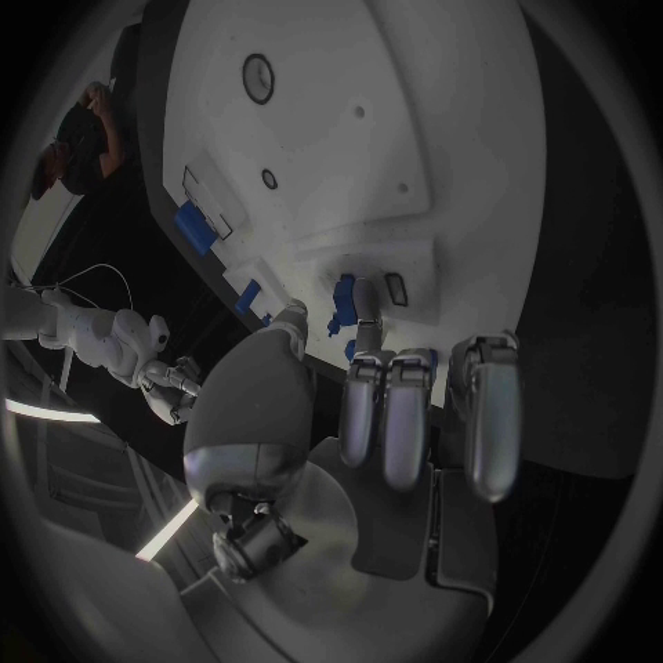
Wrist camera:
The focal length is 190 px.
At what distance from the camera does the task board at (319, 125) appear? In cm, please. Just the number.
6.4
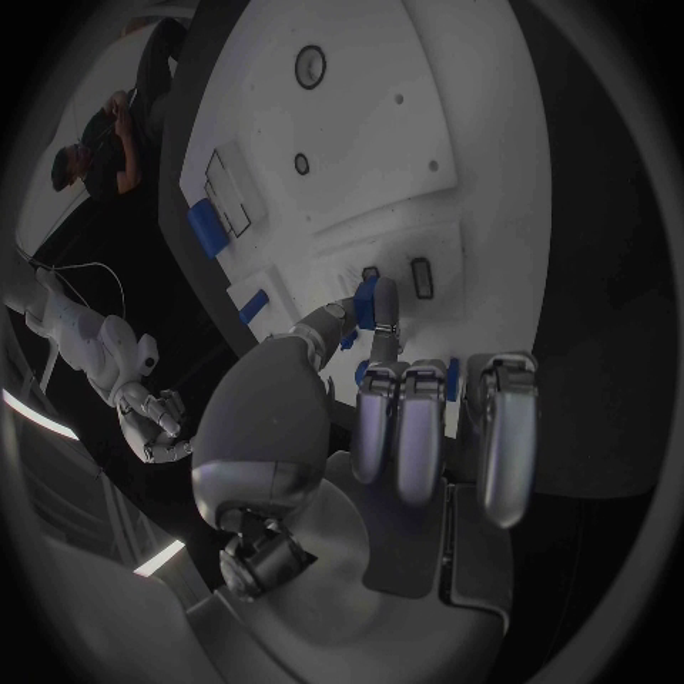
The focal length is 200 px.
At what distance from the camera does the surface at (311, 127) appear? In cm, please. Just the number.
8.8
